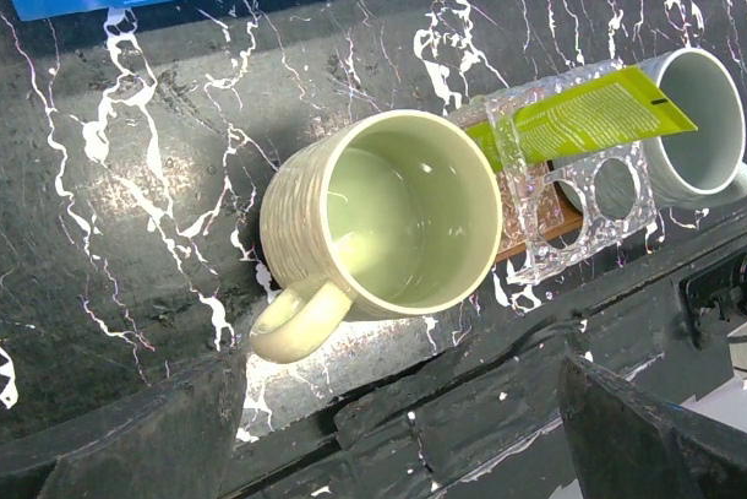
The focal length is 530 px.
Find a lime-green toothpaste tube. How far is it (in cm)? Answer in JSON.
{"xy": [614, 110], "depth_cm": 22.8}
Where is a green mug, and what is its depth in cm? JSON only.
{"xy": [380, 213], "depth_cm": 30.6}
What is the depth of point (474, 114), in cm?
28.4
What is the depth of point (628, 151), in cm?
30.4
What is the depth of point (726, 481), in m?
0.072
